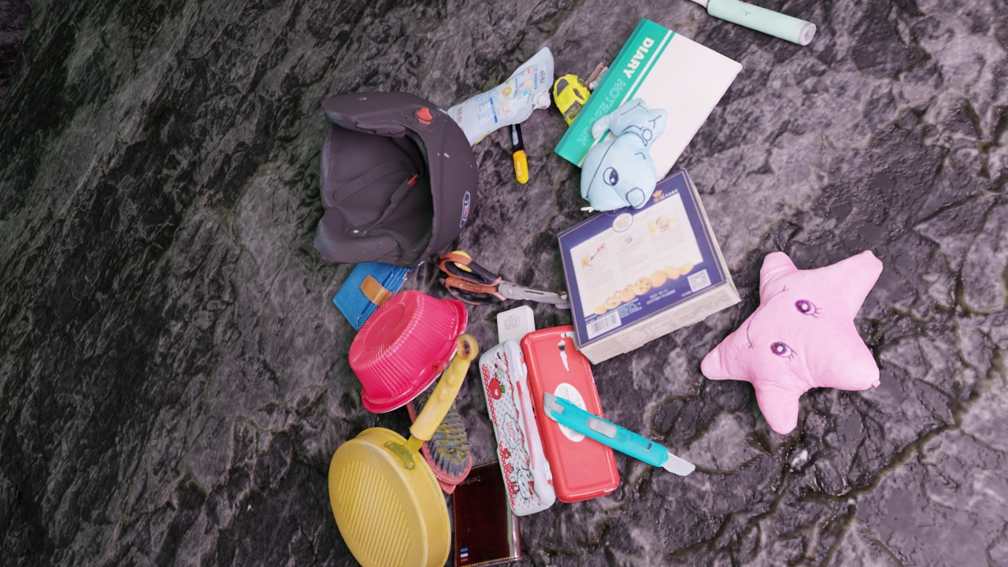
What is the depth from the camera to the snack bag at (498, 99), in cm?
107.1
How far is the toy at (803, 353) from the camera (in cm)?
70.7
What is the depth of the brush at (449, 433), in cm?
92.9
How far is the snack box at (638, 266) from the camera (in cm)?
83.7
